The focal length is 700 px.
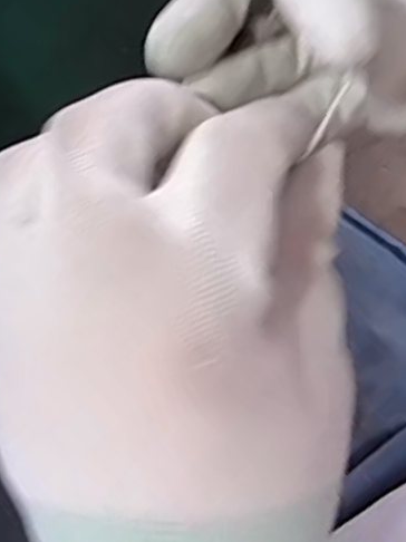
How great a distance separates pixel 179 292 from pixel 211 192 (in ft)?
0.07

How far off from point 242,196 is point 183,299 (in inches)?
0.98

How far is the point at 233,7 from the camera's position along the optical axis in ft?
0.60

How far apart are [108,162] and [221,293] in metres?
0.04

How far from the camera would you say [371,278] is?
0.50 metres

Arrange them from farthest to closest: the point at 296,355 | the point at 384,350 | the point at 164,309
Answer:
the point at 384,350 > the point at 296,355 > the point at 164,309

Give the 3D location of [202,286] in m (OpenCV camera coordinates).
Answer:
(0.000, 0.003, 0.137)

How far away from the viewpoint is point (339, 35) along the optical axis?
0.15 m

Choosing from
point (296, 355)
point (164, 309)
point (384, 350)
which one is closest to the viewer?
point (164, 309)

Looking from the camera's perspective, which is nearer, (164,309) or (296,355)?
(164,309)

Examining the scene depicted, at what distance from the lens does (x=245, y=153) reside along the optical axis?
0.478 feet

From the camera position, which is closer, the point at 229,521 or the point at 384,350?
the point at 229,521

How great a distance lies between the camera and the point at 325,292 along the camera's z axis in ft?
0.57

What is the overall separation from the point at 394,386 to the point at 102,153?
0.36 meters

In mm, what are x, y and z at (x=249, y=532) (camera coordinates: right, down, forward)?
(9, 52, 152)

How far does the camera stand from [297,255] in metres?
0.17

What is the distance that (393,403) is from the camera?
0.46 meters

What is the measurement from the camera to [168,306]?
135 millimetres

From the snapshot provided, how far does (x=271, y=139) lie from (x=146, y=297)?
4.4 centimetres

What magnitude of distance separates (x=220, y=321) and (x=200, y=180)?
2.9 cm

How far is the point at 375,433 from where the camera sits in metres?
0.45

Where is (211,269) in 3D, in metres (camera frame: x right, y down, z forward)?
(0.002, -0.001, 0.138)
